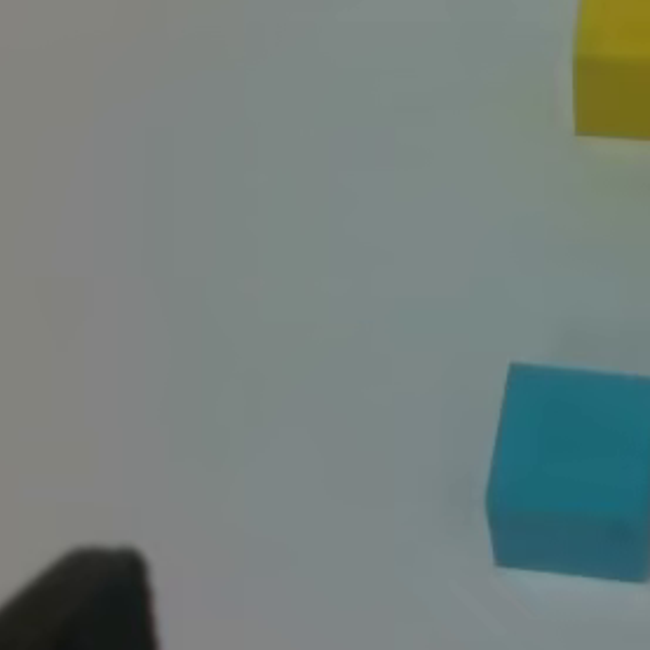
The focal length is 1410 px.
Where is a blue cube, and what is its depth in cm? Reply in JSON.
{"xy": [573, 472], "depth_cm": 34.1}
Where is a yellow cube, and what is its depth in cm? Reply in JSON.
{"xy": [639, 55], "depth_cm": 42.8}
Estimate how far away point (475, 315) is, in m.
0.41
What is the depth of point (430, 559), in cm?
36.8
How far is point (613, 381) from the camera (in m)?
0.35
